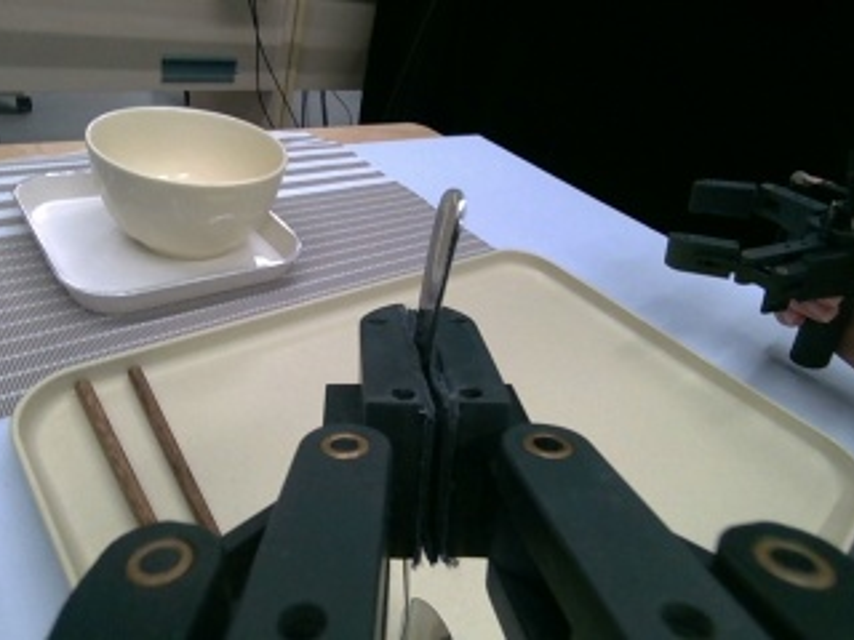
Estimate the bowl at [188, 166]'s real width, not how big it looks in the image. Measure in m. That'd be about 0.102 m.
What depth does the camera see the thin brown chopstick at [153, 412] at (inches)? I'd estimate 10.2 in.
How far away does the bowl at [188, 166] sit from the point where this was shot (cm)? That's 40.8 cm.
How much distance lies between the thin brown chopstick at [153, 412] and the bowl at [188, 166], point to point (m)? Roughly 0.212 m.
